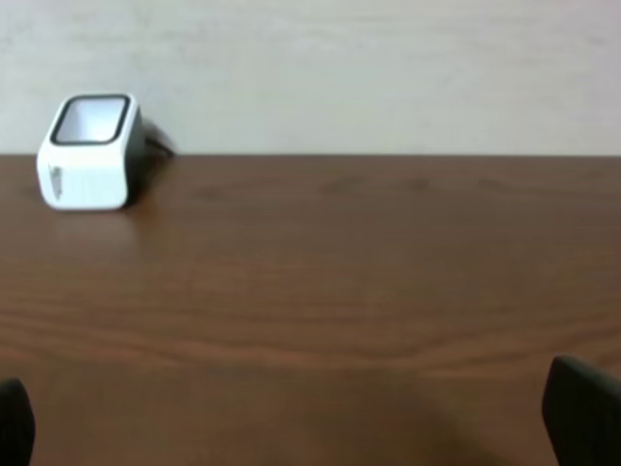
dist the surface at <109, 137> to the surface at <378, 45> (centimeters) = 29.8
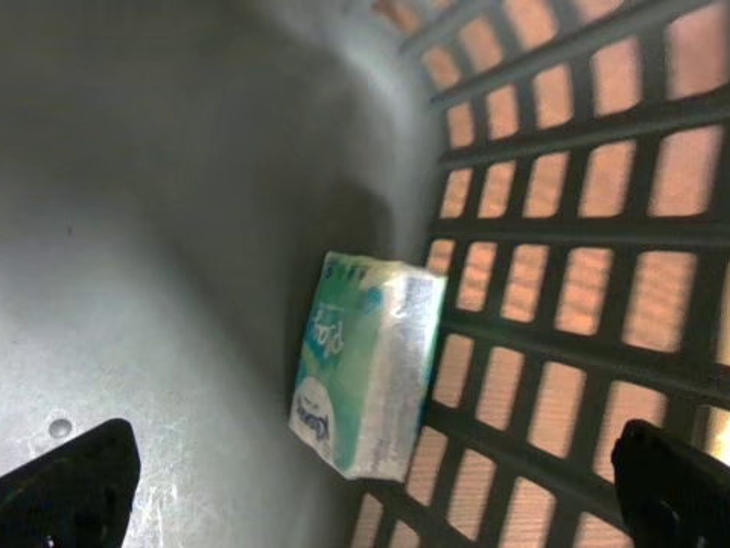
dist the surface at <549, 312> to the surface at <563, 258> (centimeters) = 1.8
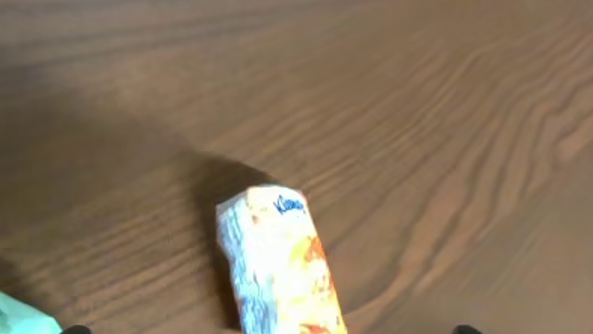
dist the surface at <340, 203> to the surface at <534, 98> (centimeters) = 26.7
